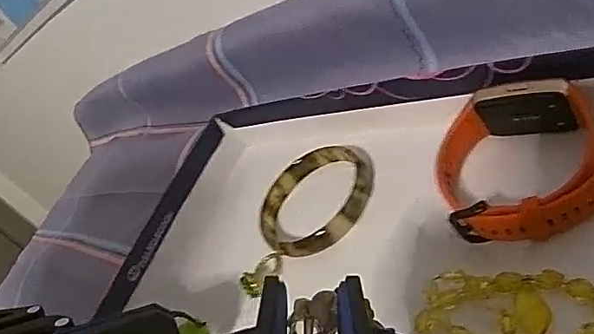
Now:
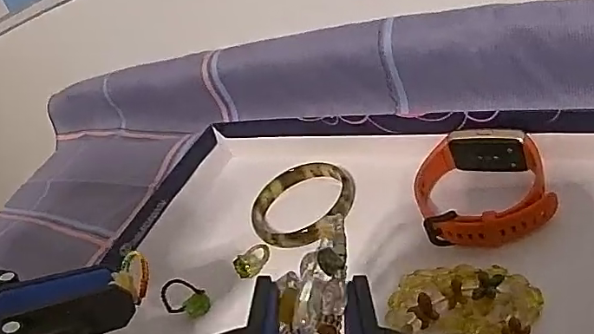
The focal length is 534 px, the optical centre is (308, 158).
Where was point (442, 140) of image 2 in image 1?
[467, 103]
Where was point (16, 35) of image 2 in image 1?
[30, 49]
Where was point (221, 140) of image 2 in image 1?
[228, 131]
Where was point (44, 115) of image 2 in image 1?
[74, 124]
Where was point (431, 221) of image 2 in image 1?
[457, 216]
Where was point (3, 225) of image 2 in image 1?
[37, 248]
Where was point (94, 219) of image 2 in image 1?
[113, 234]
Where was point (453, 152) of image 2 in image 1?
[482, 116]
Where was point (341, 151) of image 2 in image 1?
[356, 128]
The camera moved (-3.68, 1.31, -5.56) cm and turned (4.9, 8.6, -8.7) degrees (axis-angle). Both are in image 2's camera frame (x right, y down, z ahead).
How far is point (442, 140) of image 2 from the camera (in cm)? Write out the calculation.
Same point in image 1: (467, 103)
Lens distortion: small
Corrected for the turn = (467, 103) rotated by (-4.9, -8.6, 8.7) degrees = (386, 168)
Disparity in x = 386 - 442 = -56 px
Pixels from centre = 386 - 308 = 78 px
Depth = (focal length * move right - pixels from centre * move ahead) / disparity = (534 * (-3.68) - 78 * (-5.56)) / (-56) = (-1965.12 - (-433.68)) / (-56) = -1531.44 / (-56) = 27.3 cm
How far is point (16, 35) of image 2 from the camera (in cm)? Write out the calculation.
Same point in image 1: (30, 49)
Lens distortion: too large to triangulate
Depth by eye ≈ 62.2 cm
